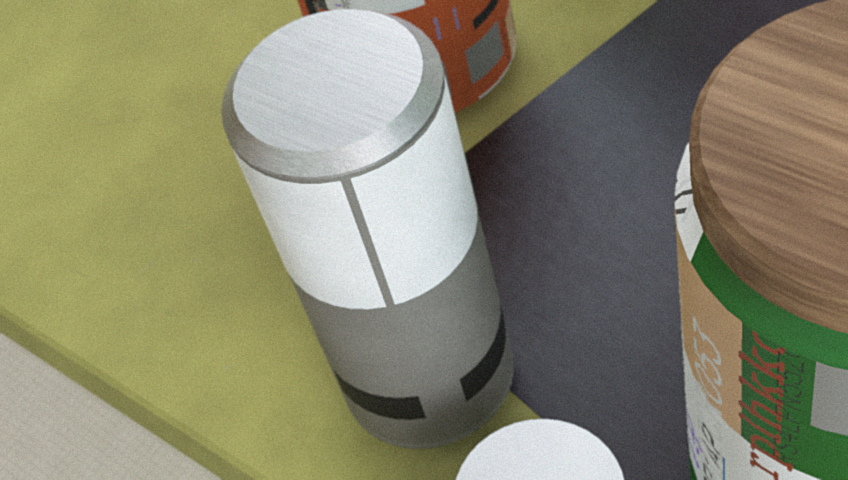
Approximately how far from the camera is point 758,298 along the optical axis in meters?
0.256

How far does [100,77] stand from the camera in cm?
52.6

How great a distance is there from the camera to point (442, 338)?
13.91 inches

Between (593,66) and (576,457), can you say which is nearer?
(576,457)

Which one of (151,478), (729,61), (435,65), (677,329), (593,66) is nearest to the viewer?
(729,61)

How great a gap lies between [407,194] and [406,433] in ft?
0.339

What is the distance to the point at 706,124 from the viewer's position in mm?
264

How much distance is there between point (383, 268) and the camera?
0.324 m

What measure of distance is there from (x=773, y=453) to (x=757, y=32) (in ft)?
0.295

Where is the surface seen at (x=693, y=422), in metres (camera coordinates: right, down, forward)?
(0.066, 0.045, 0.327)

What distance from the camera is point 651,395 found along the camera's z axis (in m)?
0.395

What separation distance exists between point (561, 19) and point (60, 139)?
0.195m

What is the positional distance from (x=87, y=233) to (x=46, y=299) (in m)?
0.029

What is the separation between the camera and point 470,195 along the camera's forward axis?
0.338 m

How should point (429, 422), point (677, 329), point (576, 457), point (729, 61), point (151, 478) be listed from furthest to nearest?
point (151, 478) > point (677, 329) > point (429, 422) > point (576, 457) > point (729, 61)

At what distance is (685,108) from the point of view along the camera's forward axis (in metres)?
0.460

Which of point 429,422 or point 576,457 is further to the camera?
point 429,422

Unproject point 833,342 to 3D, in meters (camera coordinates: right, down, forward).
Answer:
(0.076, 0.019, 0.249)

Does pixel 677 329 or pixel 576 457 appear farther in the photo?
pixel 677 329

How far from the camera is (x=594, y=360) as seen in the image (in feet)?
1.332

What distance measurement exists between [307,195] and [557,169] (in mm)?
169

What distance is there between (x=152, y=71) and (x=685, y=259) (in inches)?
11.96

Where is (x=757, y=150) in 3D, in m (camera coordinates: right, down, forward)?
(0.064, -0.017, 0.258)
